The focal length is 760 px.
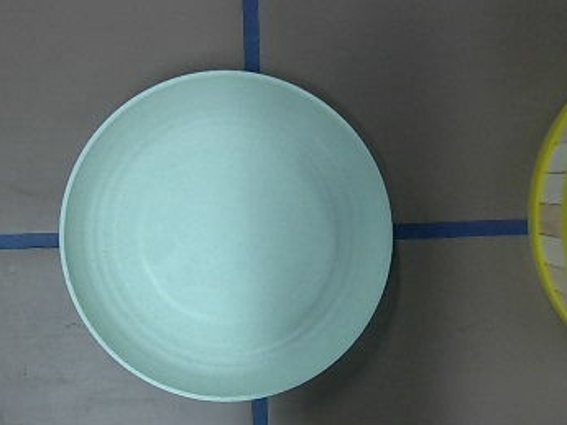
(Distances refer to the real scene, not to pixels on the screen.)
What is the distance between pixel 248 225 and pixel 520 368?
0.20 metres

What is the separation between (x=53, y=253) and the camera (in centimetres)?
47.7

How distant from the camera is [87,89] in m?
0.47

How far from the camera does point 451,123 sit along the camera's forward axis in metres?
0.48

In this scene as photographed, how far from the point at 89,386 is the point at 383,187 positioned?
22.6cm

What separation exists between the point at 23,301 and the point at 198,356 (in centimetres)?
11.9

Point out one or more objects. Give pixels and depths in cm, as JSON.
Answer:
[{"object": "plate", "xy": [227, 232], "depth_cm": 47.9}]

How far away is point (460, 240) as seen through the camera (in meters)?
0.49

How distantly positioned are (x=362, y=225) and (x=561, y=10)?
0.583 feet

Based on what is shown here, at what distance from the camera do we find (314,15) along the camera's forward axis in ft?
1.57

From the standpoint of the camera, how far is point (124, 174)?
1.541 ft

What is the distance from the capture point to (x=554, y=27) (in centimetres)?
48.4

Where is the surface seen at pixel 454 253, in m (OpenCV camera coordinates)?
(0.107, 0.026, 0.488)

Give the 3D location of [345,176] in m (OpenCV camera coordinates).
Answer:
(0.038, -0.022, 0.471)

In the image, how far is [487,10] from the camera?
48.2 centimetres
